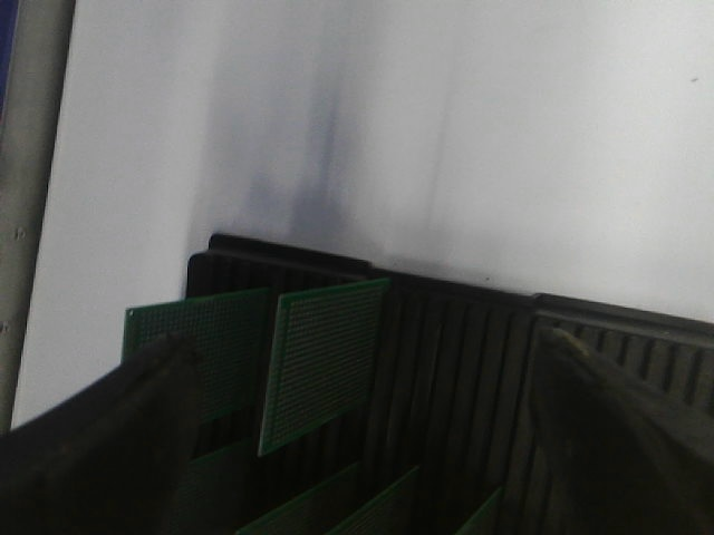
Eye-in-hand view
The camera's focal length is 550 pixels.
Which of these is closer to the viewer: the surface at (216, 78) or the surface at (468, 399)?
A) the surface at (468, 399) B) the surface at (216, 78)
A
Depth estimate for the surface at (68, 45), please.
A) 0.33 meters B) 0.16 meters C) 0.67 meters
A
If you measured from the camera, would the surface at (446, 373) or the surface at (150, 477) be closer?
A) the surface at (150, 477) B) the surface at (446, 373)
A
